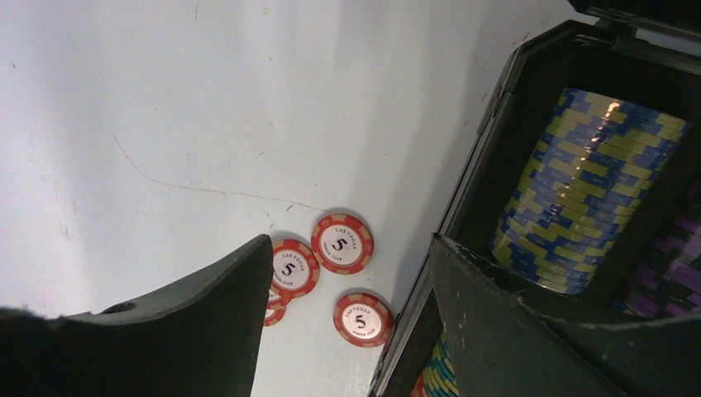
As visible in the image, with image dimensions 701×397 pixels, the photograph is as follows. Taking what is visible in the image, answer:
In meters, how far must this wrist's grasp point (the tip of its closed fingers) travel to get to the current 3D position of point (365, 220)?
0.062

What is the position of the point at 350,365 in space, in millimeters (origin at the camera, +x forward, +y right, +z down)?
(245, -2, 115)

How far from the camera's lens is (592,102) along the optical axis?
111 millimetres

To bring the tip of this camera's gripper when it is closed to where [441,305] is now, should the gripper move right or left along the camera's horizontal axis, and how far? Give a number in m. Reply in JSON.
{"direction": "right", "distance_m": 0.034}

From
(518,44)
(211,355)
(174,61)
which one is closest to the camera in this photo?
(211,355)

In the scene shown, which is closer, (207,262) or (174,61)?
(174,61)

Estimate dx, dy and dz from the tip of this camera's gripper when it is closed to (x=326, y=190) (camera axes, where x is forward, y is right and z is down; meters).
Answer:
(0.063, -0.016, -0.023)

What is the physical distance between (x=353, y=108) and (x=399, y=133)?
0.094 feet

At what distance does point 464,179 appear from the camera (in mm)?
164

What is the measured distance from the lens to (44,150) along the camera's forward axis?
0.267 metres

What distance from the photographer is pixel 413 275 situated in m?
0.213

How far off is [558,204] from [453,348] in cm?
6.0

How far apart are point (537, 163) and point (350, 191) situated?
0.107 m

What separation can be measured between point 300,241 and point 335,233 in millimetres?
26

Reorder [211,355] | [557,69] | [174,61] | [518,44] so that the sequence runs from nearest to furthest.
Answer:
[211,355], [557,69], [518,44], [174,61]

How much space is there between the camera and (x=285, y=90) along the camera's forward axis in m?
0.201

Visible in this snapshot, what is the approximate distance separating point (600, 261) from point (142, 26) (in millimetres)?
266

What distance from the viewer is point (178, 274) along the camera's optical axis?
26.4 centimetres

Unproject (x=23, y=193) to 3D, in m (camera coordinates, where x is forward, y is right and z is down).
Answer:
(0.287, -0.269, -0.006)

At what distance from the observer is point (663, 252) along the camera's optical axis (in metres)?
0.123

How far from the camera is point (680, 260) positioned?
0.119m

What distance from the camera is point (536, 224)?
0.408 ft

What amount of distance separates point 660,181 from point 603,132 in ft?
0.106

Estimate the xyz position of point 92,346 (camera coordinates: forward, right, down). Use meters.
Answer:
(0.048, -0.036, 0.020)

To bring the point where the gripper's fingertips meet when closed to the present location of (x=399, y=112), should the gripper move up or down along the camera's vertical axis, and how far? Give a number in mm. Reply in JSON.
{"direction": "up", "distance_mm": 63}

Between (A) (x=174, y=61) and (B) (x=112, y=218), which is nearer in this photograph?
(A) (x=174, y=61)

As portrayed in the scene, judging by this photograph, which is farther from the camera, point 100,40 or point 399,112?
point 100,40
